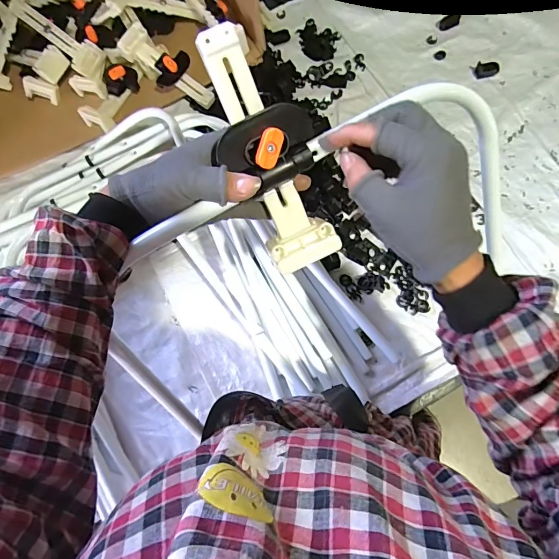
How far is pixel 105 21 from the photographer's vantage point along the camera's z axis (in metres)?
0.84

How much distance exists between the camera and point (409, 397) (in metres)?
0.59

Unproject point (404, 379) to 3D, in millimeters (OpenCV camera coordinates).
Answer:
(191, 152, 607)

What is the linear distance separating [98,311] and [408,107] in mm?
278

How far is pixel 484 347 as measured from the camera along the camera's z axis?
27.5 centimetres

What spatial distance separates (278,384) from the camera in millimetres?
605

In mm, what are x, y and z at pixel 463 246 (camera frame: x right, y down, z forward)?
(127, -23, 276)

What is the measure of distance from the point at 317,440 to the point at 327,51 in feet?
2.75

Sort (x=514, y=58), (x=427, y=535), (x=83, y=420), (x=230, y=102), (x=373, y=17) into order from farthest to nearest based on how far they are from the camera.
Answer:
1. (x=373, y=17)
2. (x=514, y=58)
3. (x=230, y=102)
4. (x=83, y=420)
5. (x=427, y=535)

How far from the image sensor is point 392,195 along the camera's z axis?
0.28 metres

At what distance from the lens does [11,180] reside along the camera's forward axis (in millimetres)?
840

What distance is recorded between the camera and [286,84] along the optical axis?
31.76 inches

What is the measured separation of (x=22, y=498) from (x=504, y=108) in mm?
900

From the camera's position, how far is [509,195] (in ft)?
2.28

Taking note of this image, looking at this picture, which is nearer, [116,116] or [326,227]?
[326,227]

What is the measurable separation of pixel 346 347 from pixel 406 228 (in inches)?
14.31

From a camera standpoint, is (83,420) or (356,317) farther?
(356,317)

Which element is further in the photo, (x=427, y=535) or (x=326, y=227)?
(x=326, y=227)

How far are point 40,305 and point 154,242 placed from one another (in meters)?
0.09

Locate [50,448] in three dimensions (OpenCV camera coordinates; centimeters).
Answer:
(-14.7, 10.8, 25.5)

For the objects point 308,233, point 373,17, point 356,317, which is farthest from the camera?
point 373,17

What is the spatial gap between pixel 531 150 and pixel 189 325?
686 millimetres

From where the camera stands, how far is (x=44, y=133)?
0.91 meters
